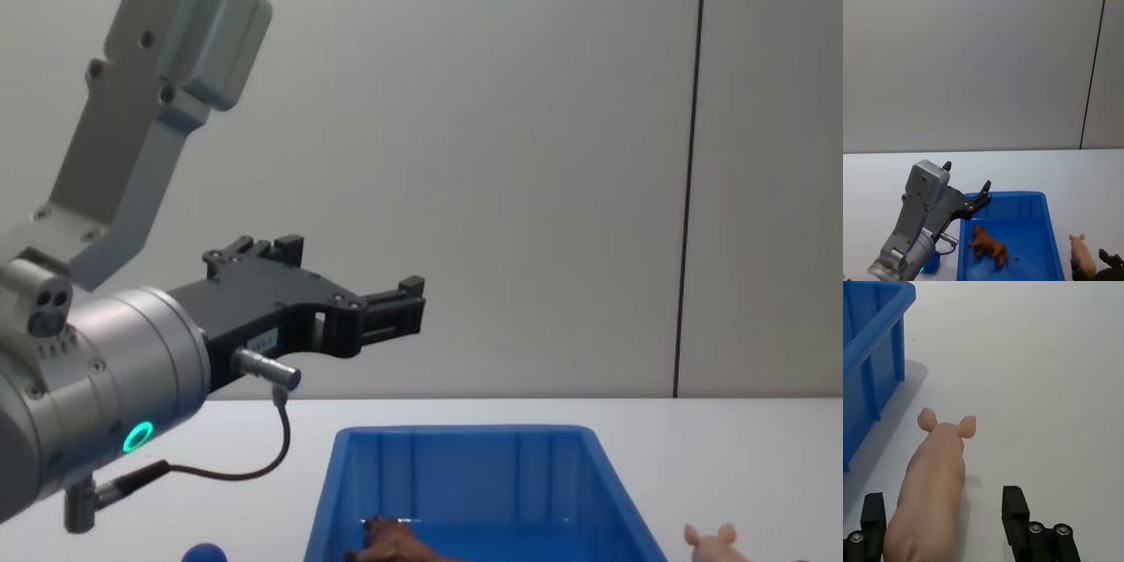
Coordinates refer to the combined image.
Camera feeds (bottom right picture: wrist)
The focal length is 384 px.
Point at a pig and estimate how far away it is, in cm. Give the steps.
Position in the image: (928, 498)
Edges: (900, 493), (961, 502)
Span in pixels = √((961 - 900)² + (502 - 493)²) = 62 px
Real span ≈ 2.7 cm
Distance = focal length × real span / span in pixels = 384 × 2.7 / 62 = 16.7 cm
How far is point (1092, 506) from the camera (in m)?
0.211
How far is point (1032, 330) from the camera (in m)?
0.357
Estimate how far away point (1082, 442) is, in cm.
24.9
